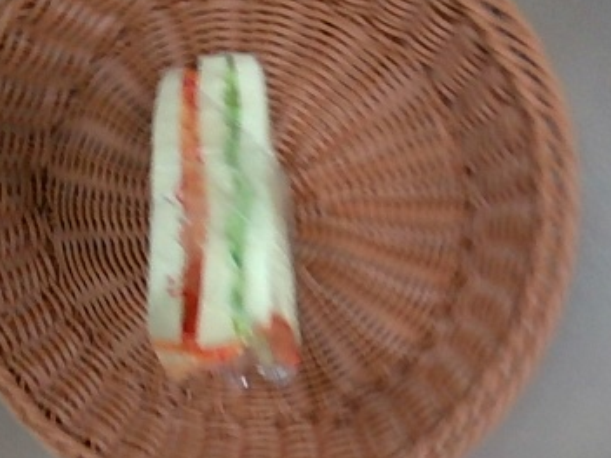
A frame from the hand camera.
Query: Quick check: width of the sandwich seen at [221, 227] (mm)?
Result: About 56 mm.
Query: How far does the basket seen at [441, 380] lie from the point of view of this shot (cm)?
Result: About 32.5 cm.
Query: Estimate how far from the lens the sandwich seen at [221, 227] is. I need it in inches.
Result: About 10.1 in.
